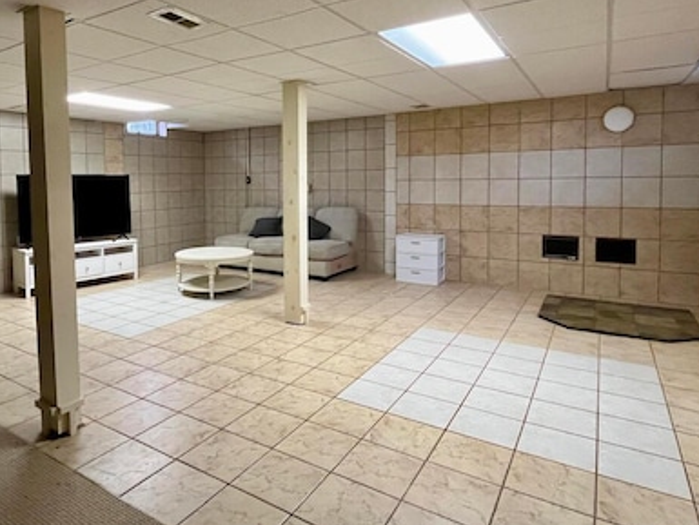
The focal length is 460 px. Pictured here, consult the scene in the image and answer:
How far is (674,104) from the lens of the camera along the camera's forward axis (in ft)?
17.7

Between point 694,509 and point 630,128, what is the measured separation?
445 cm

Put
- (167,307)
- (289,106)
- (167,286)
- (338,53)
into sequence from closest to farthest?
(338,53) → (289,106) → (167,307) → (167,286)

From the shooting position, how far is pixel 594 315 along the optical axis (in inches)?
207

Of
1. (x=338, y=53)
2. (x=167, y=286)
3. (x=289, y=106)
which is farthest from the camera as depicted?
(x=167, y=286)

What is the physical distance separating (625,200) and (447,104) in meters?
2.26

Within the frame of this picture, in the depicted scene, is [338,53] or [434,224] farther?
[434,224]

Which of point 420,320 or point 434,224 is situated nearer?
point 420,320

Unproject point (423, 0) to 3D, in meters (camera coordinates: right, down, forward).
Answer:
(0.38, -1.39, 2.37)

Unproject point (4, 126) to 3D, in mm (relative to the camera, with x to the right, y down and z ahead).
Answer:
(-4511, -1765, 5170)

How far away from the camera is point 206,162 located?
28.1ft

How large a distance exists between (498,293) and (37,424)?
509 cm

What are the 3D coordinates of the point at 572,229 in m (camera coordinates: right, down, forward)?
(2.60, -0.46, 6.07)

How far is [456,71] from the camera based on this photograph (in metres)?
4.13

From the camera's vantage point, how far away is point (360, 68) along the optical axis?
379cm

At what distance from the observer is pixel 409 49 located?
336cm

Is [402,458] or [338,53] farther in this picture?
[338,53]

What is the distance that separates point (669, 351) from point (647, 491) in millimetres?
2197

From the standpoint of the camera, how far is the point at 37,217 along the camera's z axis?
90.5 inches

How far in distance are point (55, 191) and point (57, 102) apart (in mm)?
490

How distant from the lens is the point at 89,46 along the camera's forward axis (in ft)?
9.04

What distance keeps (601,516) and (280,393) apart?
5.80 feet

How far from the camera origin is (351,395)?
323 centimetres
